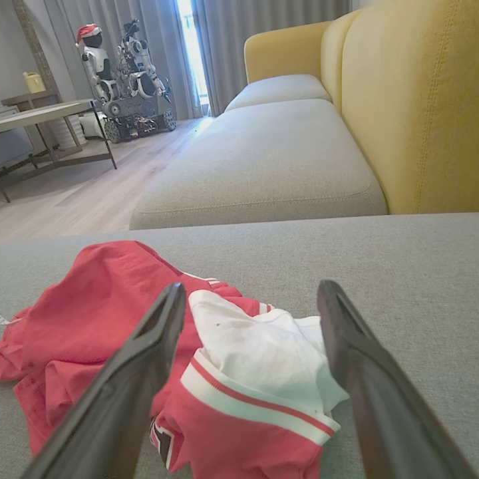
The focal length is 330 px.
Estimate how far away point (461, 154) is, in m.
0.516
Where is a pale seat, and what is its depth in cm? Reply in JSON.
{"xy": [274, 165], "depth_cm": 75.8}
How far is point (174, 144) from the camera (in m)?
2.789
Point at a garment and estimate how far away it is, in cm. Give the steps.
Pixel: (244, 424)
Opposite edges: (181, 376), (330, 417)
Size in the image = √((330 - 181)² + (417 - 376)²) = 155 px
Actual size ≈ 8.9 cm
Distance from the camera = focal length · actual size / size in the image = 330 · 8.9 / 155 = 18.9 cm
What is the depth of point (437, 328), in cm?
27.1
